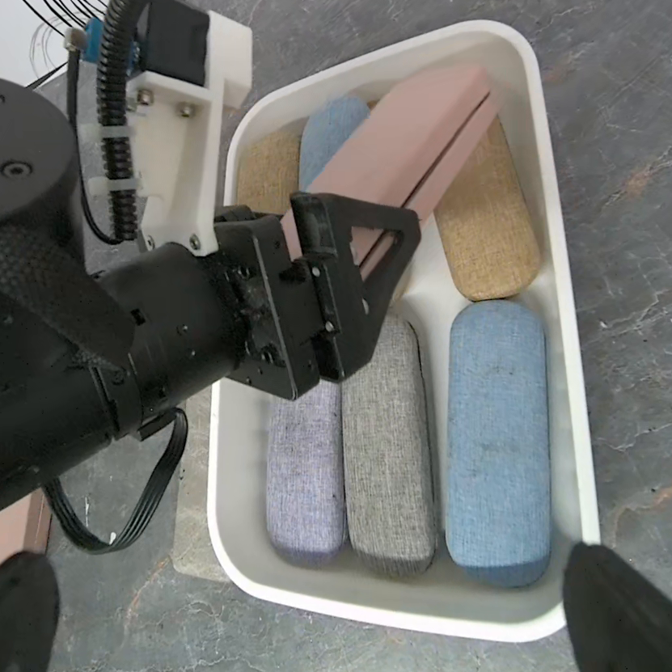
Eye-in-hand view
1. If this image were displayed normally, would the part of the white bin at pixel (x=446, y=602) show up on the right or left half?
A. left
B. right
B
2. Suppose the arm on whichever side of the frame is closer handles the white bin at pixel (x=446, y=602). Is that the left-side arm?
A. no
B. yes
A
